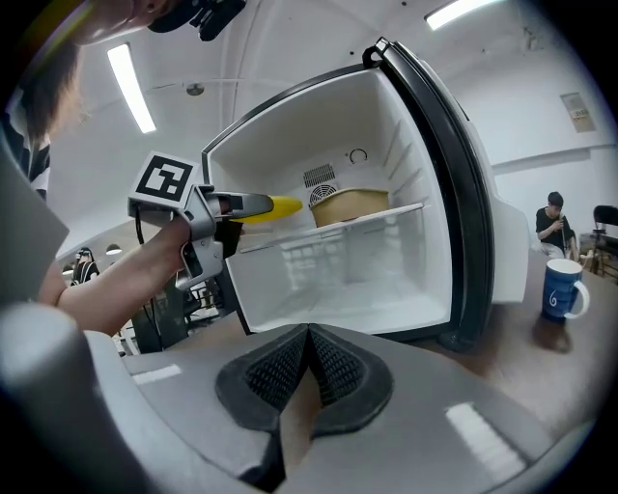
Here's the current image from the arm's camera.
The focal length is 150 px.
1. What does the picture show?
A fisheye view of an open mini fridge on a table, with a hand-held gripper holding a yellow object at its opening and a blue mug nearby.
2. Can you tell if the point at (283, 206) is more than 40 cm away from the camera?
no
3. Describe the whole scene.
A small white fridge with black trim stands open on a table, with a tan container on its shelf. A gripper with a black-and-white marker holds a yellow object at the fridge opening, while another gripper's dark jaws are in the foreground. A blue mug with a white handle sits to the right, and people are visible in the room behind.
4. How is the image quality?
The scene is brightly lit but slightly soft, with strong fisheye distortion and dark corners.
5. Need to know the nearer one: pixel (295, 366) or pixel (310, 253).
pixel (295, 366)
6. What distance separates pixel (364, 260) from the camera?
39.7 cm
